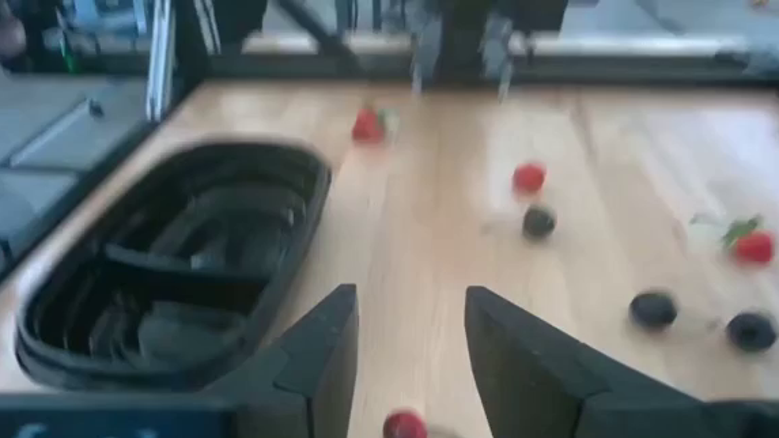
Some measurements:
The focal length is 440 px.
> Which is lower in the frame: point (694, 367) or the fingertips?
point (694, 367)
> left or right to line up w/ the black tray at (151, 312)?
left
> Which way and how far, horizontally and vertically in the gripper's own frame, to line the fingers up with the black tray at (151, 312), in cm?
16.2 to the left, 9.5 down
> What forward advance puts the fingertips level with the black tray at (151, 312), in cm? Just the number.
17.5
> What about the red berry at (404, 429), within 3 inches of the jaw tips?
no
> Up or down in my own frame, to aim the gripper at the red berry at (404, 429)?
down
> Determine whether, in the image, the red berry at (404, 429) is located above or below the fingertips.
below
